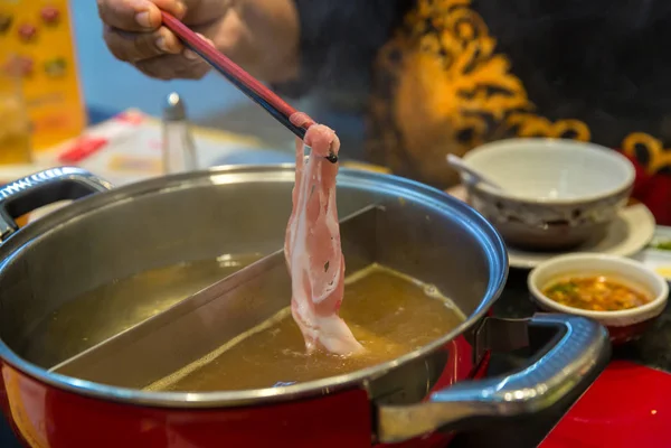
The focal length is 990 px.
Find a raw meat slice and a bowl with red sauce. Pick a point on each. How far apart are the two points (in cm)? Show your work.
Raw meat slice: pixel (318, 246), depth: about 57.1 cm
Bowl with red sauce: pixel (601, 291), depth: about 64.7 cm
Offset across the image: about 18.6 cm
Depth offset = 64.7 - 57.1 = 7.6 cm
Distance = sqrt(offset across the image^2 + depth offset^2) = sqrt(18.6^2 + 7.6^2) = 20.1 cm
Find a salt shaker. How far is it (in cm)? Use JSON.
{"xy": [177, 138], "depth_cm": 89.9}
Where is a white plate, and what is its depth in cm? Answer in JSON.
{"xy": [611, 243], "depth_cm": 71.4}
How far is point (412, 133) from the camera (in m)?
0.89
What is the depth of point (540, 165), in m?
0.79
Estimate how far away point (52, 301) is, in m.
0.62
